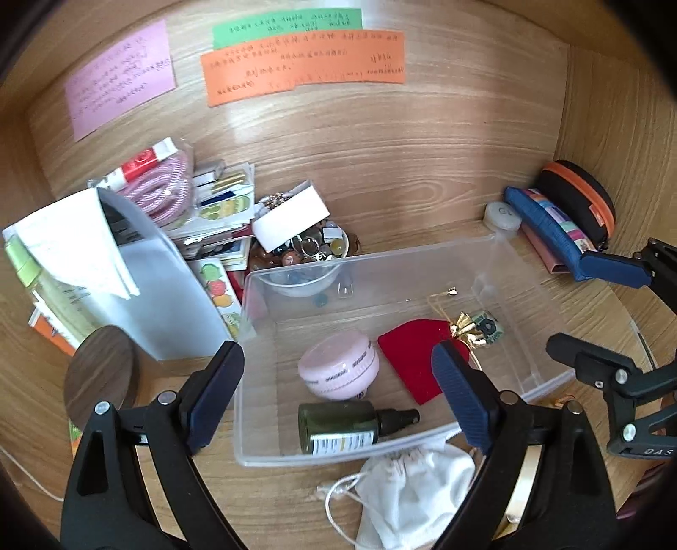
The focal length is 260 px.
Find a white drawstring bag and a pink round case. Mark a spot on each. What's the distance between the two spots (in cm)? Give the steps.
White drawstring bag: at (414, 486), depth ≈ 11.5 cm
Pink round case: at (338, 371), depth ≈ 17.0 cm
Gap across the image ≈ 7.8 cm
Depth gap = 17.0 - 11.5 = 5.5 cm
Total distance = √(gap across the image² + depth gap²) = √(7.8² + 5.5²) = 9.5 cm
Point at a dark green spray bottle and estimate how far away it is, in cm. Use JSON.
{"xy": [338, 427], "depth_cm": 15.3}
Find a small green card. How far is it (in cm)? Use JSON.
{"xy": [489, 328], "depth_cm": 22.6}
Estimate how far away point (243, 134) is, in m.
0.23
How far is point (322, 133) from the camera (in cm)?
25.2
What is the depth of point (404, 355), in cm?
22.2
